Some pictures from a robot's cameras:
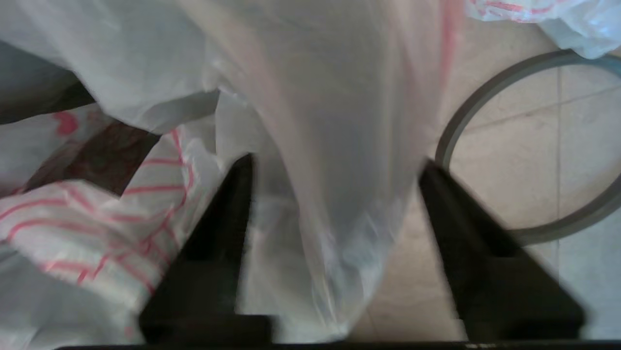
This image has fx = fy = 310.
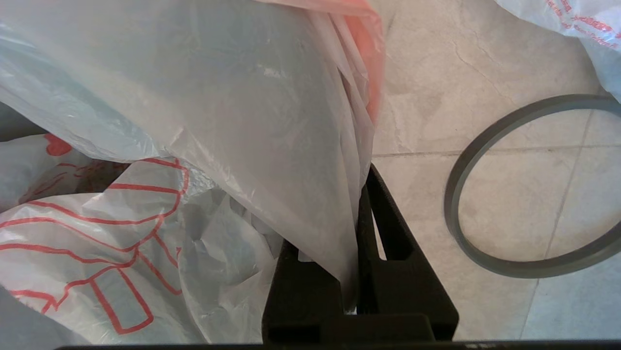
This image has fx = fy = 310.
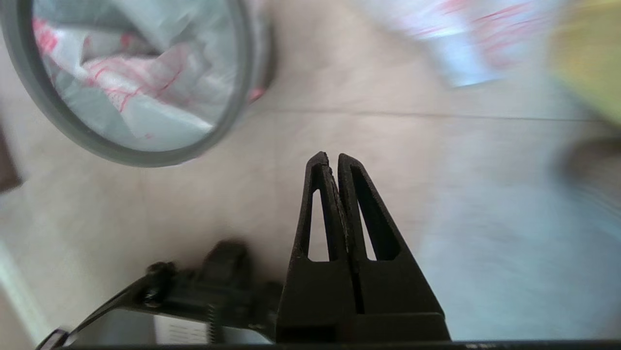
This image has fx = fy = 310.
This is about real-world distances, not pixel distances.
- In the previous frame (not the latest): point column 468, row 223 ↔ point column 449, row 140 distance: 133 millimeters
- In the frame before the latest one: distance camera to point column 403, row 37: 338 millimeters
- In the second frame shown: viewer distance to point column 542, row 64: 340 millimeters
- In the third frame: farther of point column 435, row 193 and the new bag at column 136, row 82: point column 435, row 193
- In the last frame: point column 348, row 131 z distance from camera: 585 millimeters
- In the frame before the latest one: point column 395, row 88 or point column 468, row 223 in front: point column 395, row 88
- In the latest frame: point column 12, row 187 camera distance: 690 millimeters
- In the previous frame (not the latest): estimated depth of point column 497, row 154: 390 millimeters
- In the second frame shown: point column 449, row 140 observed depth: 388 millimeters
